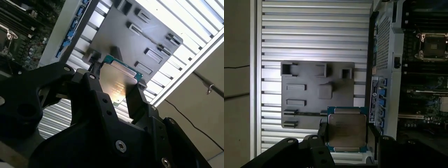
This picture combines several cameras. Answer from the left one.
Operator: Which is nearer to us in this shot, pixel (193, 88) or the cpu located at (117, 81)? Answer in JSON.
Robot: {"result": "cpu located at (117, 81)"}
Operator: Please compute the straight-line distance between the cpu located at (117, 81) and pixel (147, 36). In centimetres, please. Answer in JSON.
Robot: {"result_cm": 28.1}
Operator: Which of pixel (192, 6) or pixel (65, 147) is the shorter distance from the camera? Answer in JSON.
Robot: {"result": "pixel (65, 147)"}
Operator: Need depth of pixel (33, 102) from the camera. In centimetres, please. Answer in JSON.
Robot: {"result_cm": 6.6}
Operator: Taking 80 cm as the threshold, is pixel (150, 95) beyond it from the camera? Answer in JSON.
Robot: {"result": false}
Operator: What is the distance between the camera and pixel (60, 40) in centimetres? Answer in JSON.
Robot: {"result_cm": 21.2}
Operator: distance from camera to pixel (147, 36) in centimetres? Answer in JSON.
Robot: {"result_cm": 37.8}
